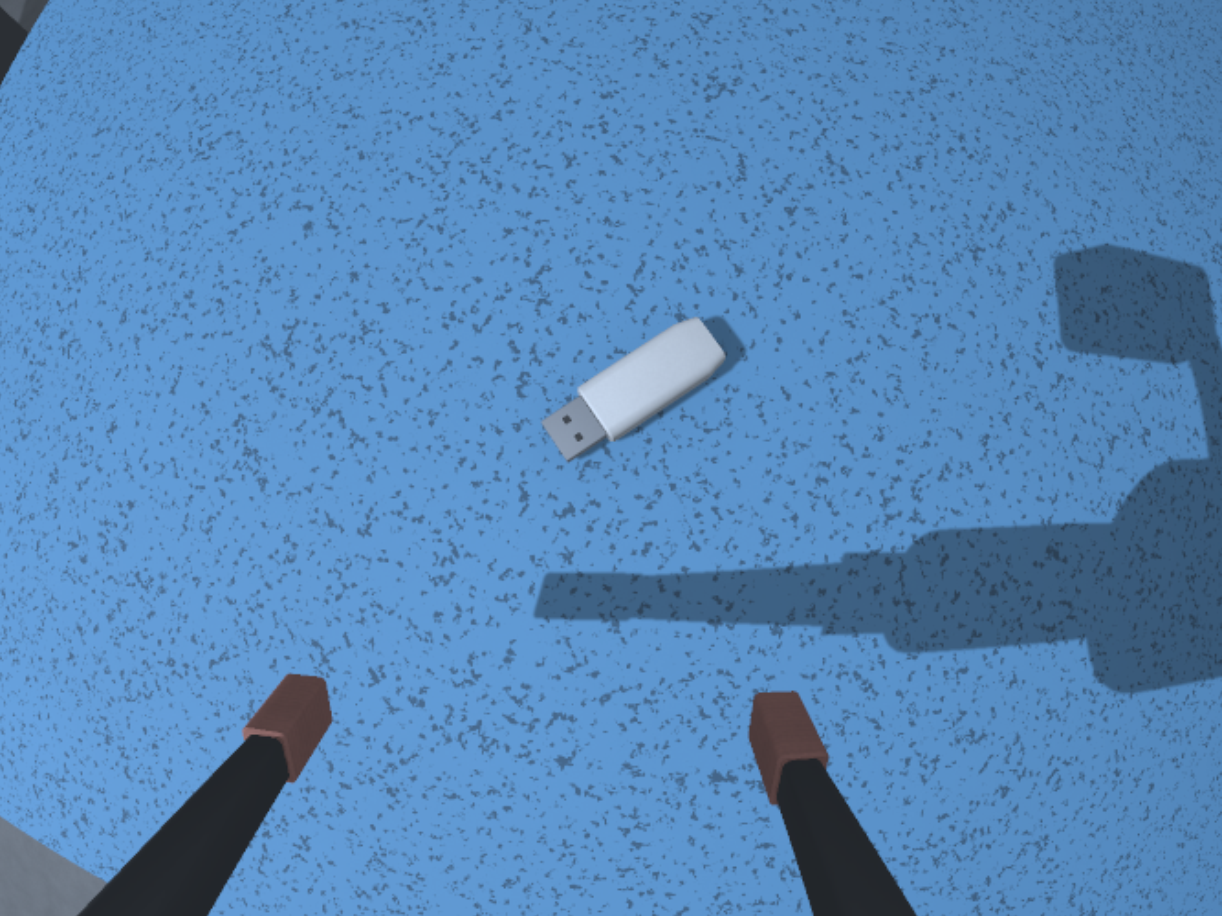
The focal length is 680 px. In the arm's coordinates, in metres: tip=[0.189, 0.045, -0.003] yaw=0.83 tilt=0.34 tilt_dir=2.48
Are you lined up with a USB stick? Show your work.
USB stick: pixel (636, 387)
Where the gripper would land: (557, 667)
Error right in the image ≈ 0.019 m
Error up in the image ≈ 0.071 m
Image right, in the arm's axes = (cos(yaw), sin(yaw)) = (cos(0.83), sin(0.83)) = (0.675, 0.738)
Image up, in the arm's axes = (-sin(yaw), cos(yaw)) = (-0.738, 0.675)
Move = error right × image right + error up × image up = 0.019 × (0.675, 0.738) + 0.071 × (-0.738, 0.675) = (-0.040, 0.062) m
Goal = tip + move = (0.189, 0.045) + (-0.040, 0.062) = (0.149, 0.107) m
Distance to move = √((-0.040)² + 0.062²) = 0.074 m
Lined up (within 0.02 m)? 0.074 ≥ 0.02, so no
